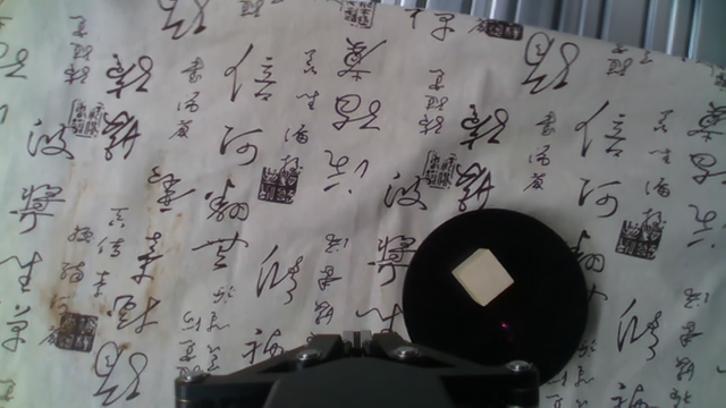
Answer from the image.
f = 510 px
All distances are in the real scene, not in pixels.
pixel 467,350 to pixel 627,82 dist	0.260 metres
camera range to pixel 123,108	0.438 metres
pixel 467,350 depth value	0.418 metres
sensor-to-pixel 269,230 distance	0.432 metres
pixel 702,154 depth	0.434 metres
distance from camera to pixel 627,82	0.430 metres
